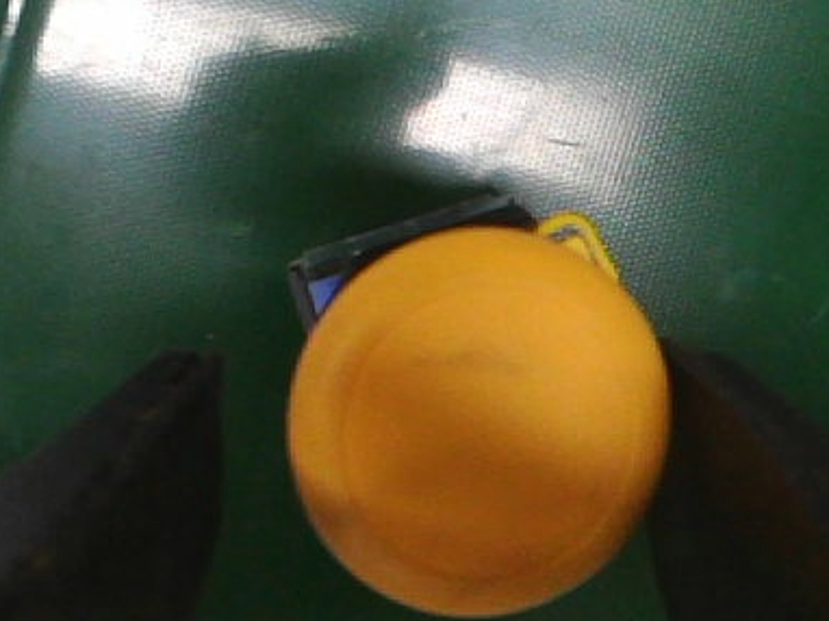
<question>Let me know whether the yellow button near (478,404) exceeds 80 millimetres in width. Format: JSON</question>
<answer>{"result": false}</answer>
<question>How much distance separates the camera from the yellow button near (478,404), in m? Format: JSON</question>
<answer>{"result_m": 0.108}</answer>
